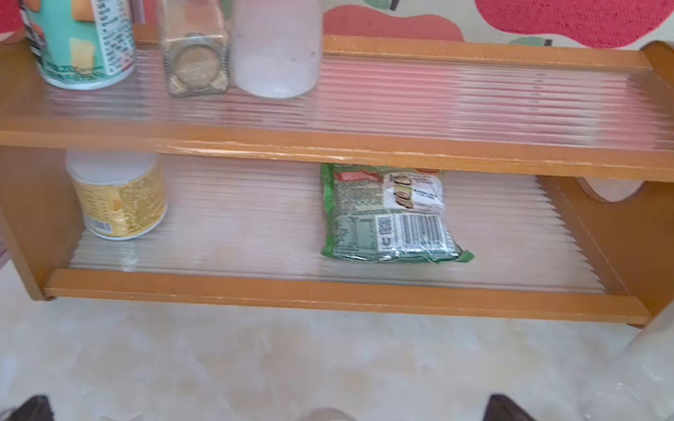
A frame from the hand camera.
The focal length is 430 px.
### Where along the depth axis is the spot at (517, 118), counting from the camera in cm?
30.6 centimeters

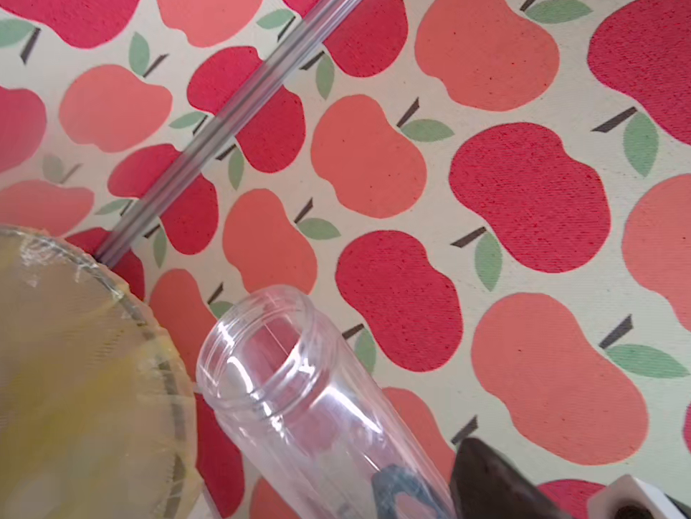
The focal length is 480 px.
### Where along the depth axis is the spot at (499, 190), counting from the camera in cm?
68.8 centimeters

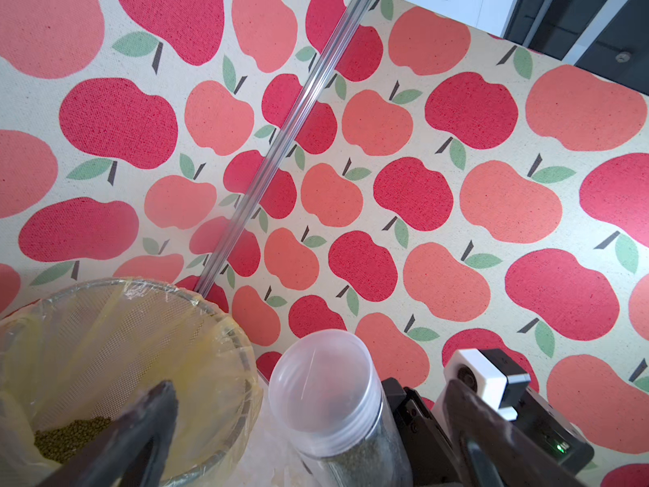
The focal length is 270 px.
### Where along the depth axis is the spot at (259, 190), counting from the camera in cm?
79.5 centimeters

